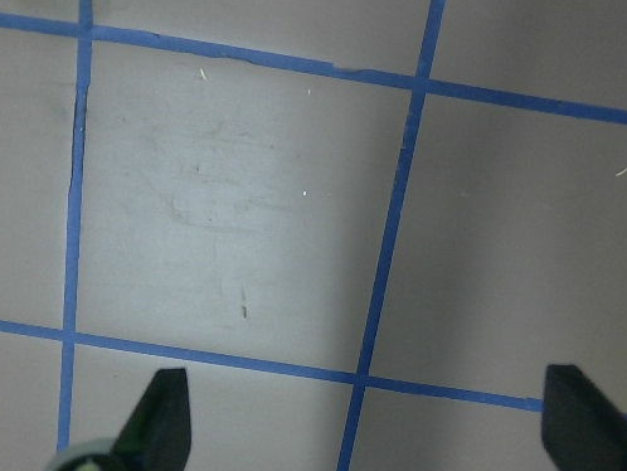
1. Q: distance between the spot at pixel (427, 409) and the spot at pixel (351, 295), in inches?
4.7 in
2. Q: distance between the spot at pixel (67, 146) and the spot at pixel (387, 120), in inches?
9.3 in
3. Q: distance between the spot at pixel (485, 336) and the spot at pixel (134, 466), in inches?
15.8 in
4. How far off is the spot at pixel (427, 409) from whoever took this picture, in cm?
48.9 cm
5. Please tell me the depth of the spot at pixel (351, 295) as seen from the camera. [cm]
46.4 cm
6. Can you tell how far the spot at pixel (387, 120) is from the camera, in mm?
426 mm
